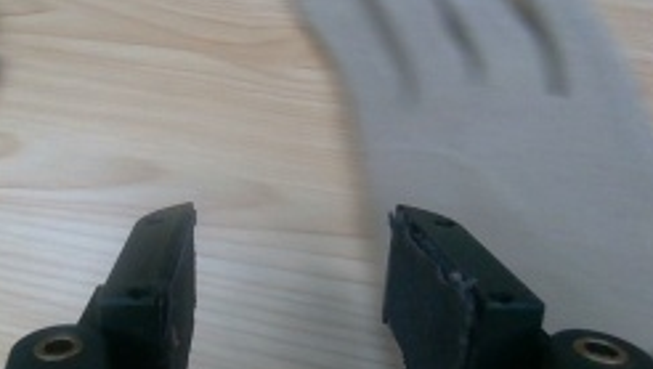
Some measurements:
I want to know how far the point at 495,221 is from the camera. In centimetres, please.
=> Around 15.9 centimetres.
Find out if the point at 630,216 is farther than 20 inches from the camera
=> no
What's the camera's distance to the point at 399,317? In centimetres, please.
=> The camera is 9.9 centimetres from the point at 399,317.
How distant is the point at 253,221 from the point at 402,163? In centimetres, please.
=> approx 4.5 centimetres
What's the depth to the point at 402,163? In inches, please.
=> 6.6 inches or so.
